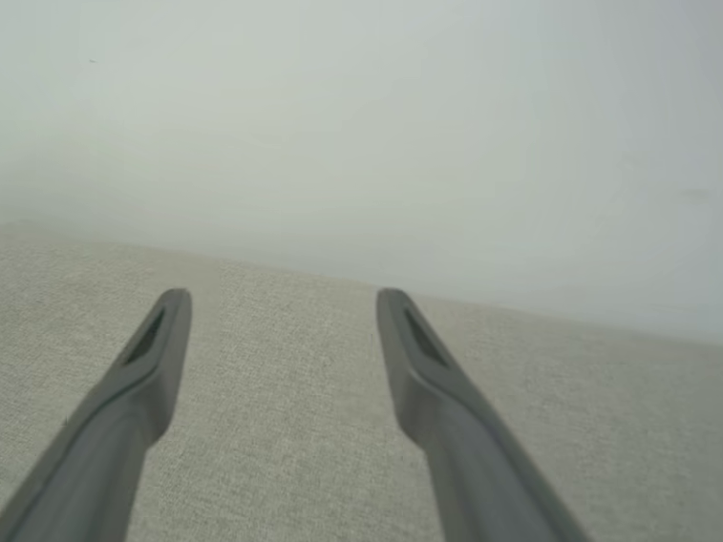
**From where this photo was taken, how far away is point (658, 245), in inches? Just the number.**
20.7

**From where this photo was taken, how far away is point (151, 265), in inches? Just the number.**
16.7

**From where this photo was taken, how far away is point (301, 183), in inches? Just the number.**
22.1

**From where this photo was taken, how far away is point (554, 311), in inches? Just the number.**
22.9

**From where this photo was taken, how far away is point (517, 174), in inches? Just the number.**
20.3

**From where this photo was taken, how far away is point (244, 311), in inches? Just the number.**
14.3

